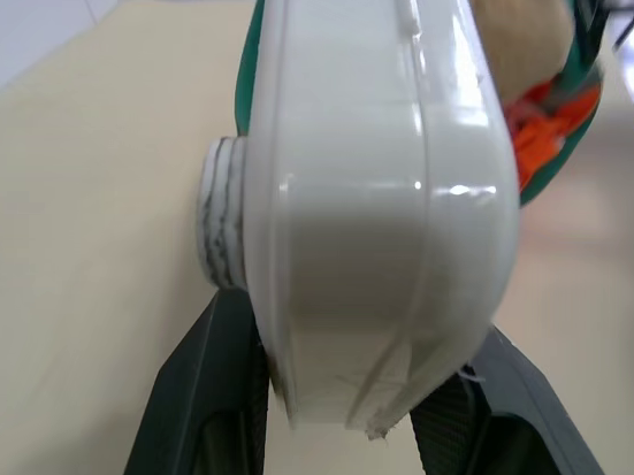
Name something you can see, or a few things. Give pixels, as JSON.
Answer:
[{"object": "box", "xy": [382, 201]}]

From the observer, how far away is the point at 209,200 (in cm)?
6.6

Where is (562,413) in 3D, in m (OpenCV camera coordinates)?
(0.033, 0.024, 0.061)

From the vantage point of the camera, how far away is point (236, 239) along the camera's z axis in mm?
63

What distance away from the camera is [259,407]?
0.065m

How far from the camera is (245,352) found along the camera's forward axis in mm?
64

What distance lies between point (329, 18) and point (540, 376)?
5.8 cm

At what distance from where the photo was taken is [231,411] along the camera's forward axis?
5.8 cm

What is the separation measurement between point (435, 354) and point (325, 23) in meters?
0.047

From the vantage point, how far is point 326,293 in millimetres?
56

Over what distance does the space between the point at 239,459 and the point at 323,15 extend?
6.2cm

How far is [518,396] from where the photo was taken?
0.061 m

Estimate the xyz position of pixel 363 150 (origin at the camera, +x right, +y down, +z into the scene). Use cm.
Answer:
(0.6, -1.1, 5.6)

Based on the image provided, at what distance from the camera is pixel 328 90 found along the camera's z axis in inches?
2.28
